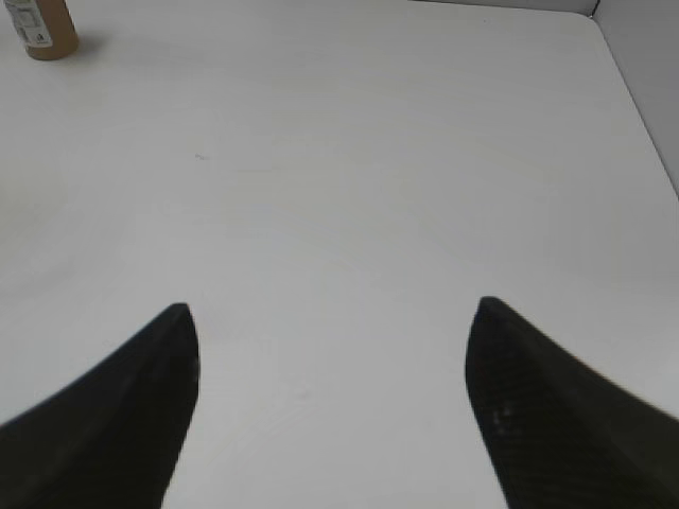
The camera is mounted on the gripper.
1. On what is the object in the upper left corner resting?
It is resting on the pale tabletop.
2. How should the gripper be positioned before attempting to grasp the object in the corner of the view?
The gripper should first be moved so that the object is fully in view and lies between its fingers.
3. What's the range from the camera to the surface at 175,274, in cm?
36.4
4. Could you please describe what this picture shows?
The picture shows a largely empty, pale tabletop viewed between two dark gripper fingers, with a brown object bearing a white label partly visible in the upper left corner.
